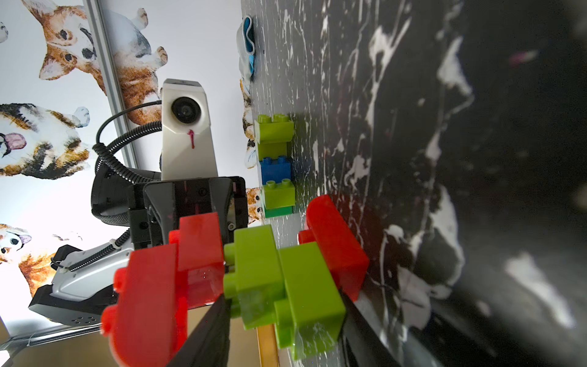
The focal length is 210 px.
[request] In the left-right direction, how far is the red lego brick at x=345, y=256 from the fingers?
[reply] 25 mm right
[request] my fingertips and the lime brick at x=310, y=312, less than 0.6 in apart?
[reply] No
